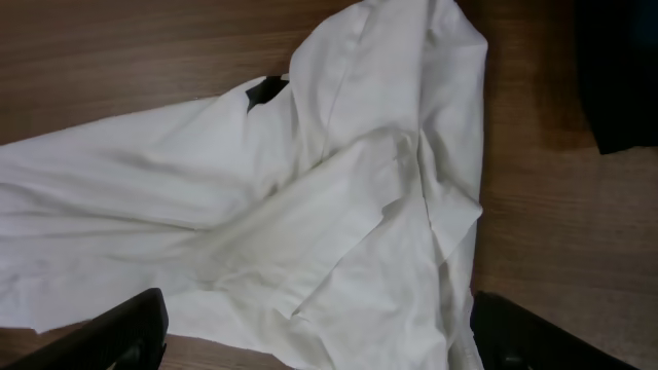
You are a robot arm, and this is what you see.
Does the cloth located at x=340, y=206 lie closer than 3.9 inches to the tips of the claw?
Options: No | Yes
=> No
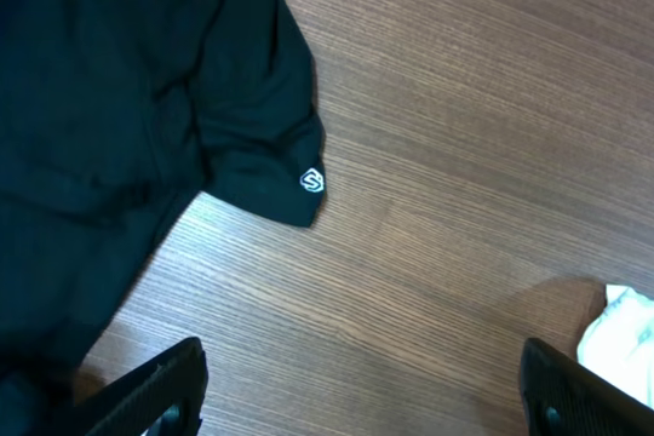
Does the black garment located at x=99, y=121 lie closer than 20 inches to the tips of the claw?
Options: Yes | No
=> Yes
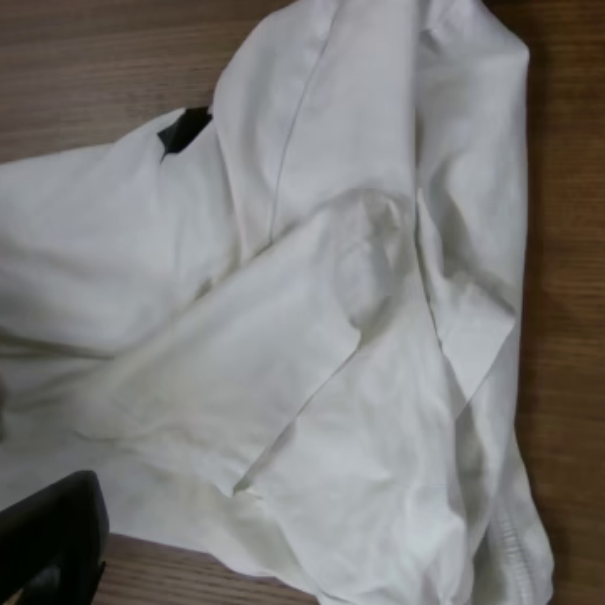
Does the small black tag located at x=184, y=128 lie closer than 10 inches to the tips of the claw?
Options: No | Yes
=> Yes
